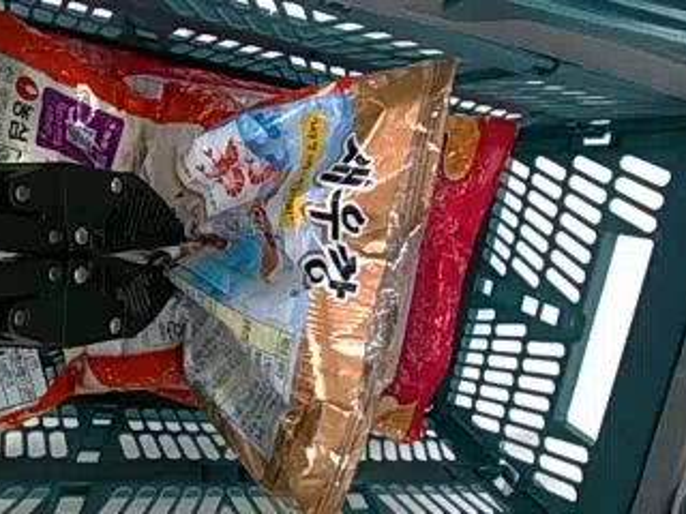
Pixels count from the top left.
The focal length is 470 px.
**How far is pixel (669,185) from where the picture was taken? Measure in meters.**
About 0.198 meters.

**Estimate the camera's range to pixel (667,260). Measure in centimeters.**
About 19.4 centimeters.

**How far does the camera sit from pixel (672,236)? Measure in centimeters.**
Pixel (672,236) sits about 19.3 centimeters away.

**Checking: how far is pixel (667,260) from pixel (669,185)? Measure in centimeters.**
The distance is about 3.2 centimeters.

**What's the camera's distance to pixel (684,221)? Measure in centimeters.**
Depth: 18.8 centimeters.

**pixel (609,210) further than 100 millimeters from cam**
Yep

